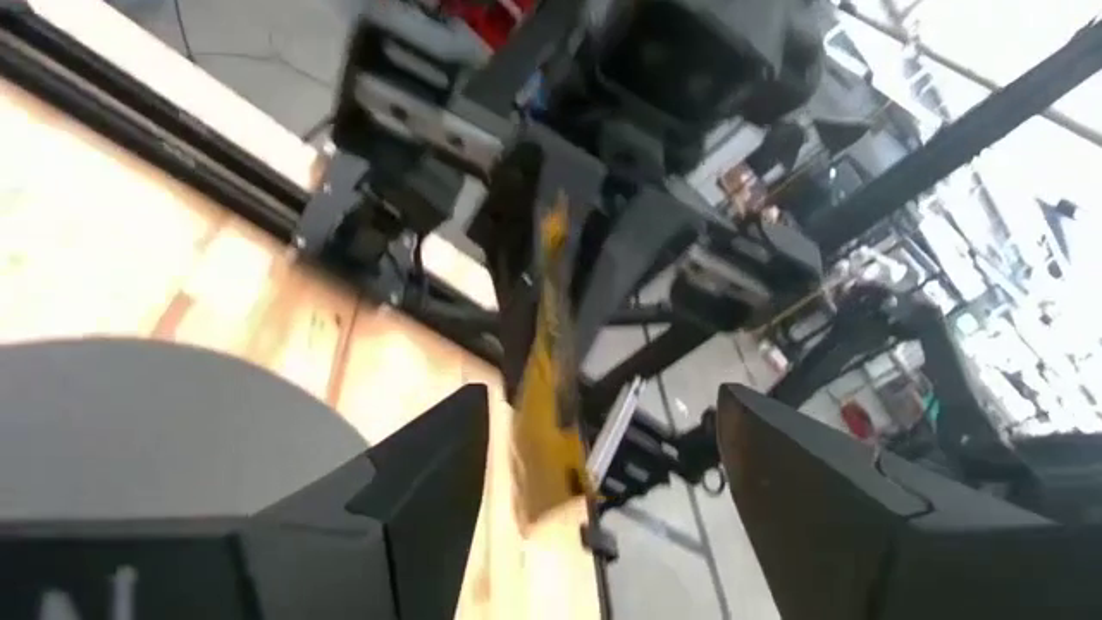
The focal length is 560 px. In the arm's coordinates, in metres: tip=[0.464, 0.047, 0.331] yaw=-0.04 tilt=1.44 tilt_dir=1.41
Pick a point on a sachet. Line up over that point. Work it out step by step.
Sachet: pixel (550, 360)
Where the gripper would land: (553, 454)
Error right in the image ~ -0.007 m
Error up in the image ~ 0.020 m
Image right, in the arm's axes = (cos(yaw), sin(yaw)) = (cos(-0.04), sin(-0.04)) = (0.999, -0.040)
Image up, in the arm's axes = (-sin(yaw), cos(yaw)) = (0.040, 0.999)
Move = error right * image right + error up * image up = -0.007 * (0.999, -0.040) + 0.020 * (0.040, 0.999) = (-0.006, 0.020) m
Goal = tip + move = (0.464, 0.047) + (-0.006, 0.020) = (0.458, 0.067) m
Length of the move = sqrt((-0.006)**2 + 0.020**2) = 0.021 m
Lined up before moving (within 0.02 m)? 0.021 >= 0.02, so no
